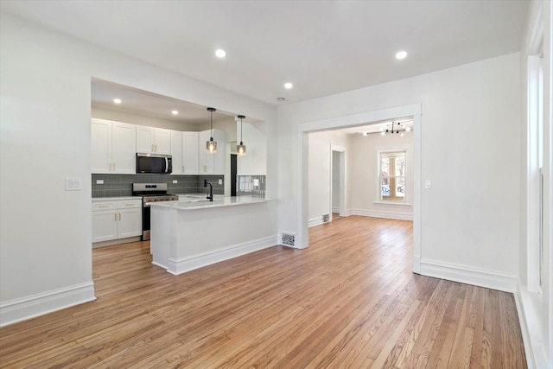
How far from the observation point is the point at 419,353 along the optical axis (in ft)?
6.59

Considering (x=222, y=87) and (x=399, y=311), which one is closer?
(x=399, y=311)

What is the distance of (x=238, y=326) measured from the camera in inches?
93.4

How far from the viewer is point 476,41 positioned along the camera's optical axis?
2.78m

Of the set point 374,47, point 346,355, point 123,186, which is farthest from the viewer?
point 123,186

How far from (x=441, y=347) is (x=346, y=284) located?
1.28 m

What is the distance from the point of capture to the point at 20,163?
2.47 meters

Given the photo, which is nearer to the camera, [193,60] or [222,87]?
[193,60]

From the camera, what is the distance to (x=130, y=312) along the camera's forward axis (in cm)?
261

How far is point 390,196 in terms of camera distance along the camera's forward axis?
8.64 meters

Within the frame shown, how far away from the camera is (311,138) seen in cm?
729

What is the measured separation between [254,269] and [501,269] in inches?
120

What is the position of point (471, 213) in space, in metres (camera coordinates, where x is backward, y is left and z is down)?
(-3.31, -2.41, 0.35)

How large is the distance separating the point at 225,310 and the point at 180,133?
4.89m

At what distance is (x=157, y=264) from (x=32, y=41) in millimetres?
3008

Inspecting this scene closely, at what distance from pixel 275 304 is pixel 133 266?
2.41m

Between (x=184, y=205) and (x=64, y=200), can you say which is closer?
(x=64, y=200)

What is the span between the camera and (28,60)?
250 centimetres

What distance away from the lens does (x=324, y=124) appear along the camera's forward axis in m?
4.61

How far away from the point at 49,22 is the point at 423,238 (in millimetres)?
4824

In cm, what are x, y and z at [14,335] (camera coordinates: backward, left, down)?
(-222, 217, 125)

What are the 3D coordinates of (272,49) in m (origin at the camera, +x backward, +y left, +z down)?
(-2.97, 0.04, -1.50)

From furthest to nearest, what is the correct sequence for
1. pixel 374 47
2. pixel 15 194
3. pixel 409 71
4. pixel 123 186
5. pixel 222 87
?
pixel 123 186
pixel 222 87
pixel 409 71
pixel 374 47
pixel 15 194
